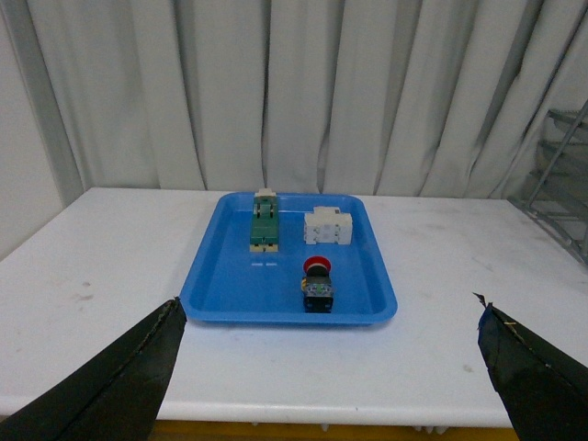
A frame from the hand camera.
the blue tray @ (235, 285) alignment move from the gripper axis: 0.088 m left, 0.253 m down
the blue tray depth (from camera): 0.503 m
